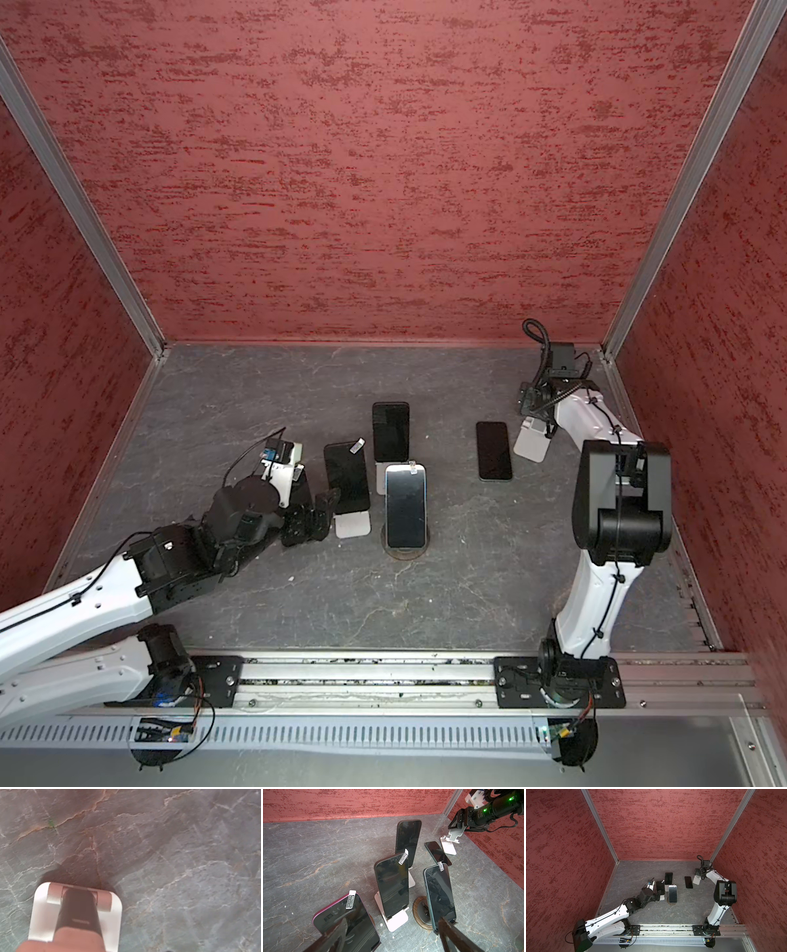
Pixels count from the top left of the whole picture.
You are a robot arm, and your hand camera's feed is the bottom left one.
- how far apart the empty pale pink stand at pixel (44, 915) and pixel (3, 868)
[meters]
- 0.048 meters
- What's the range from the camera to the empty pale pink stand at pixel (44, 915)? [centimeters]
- 16.6 centimeters
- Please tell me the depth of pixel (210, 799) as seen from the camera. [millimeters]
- 205 millimeters
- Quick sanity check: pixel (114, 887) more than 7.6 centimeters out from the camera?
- Yep
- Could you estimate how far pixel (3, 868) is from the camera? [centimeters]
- 16.2 centimeters
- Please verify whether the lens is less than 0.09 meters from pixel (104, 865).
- Nope
